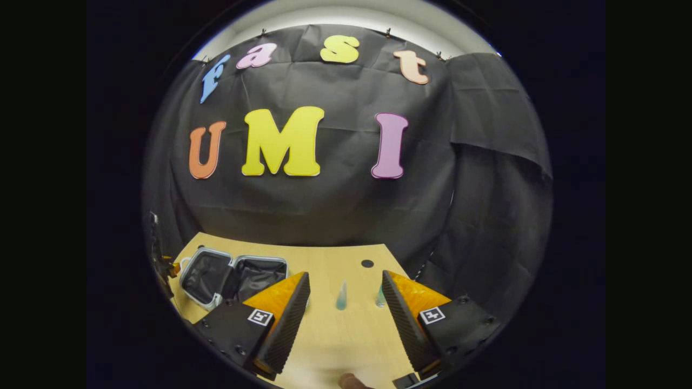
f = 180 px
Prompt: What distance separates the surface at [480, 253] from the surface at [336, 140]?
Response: Roughly 0.951 meters in a straight line.

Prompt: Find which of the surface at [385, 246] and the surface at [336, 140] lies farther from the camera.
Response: The farther one is the surface at [385, 246].

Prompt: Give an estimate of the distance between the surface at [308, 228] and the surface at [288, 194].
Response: Just about 0.201 meters.

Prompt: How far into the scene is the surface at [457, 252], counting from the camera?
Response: It's 0.843 meters away.

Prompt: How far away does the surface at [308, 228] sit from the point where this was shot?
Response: The camera is 0.791 meters from the surface at [308, 228].

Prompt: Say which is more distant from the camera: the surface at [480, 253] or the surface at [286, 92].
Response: The surface at [480, 253] lies farther out.

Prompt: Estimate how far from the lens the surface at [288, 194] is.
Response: It's roughly 0.713 meters from the lens.

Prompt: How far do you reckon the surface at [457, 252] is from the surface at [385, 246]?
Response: 0.448 meters or so.

